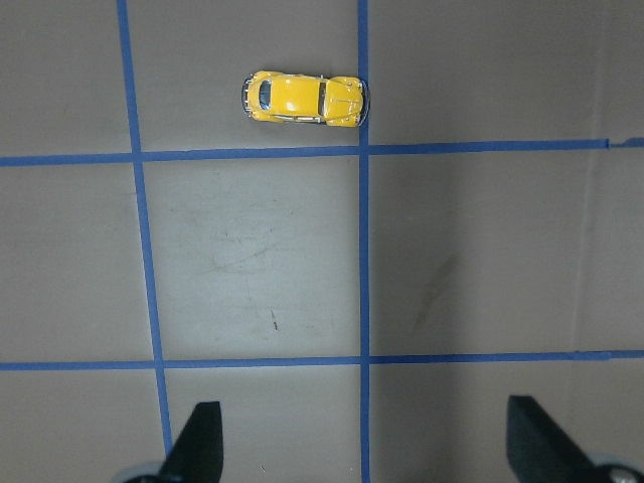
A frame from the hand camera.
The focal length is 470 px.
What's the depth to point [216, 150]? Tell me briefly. About 19.3 inches.
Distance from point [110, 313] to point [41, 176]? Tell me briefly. Around 6.5 inches.
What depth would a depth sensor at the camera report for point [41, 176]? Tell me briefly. 19.5 inches from the camera.
